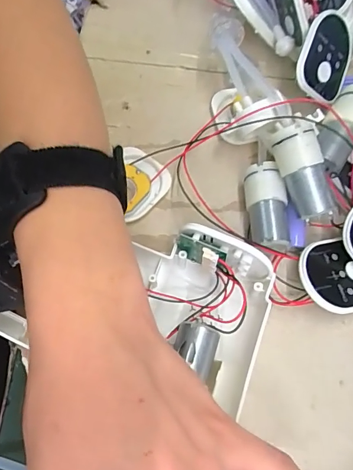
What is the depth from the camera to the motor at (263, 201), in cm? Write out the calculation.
Edge pixels: (266, 161), (279, 251)
Physical size across the view ≈ 6.2 cm
Size in pixels = sqrt((279 - 266)^2 + (251 - 161)^2) = 91 px
Focal length ≈ 400 px
Distance = focal length * physical size / size in pixels = 400 * 6.2 / 91 = 27.3 cm
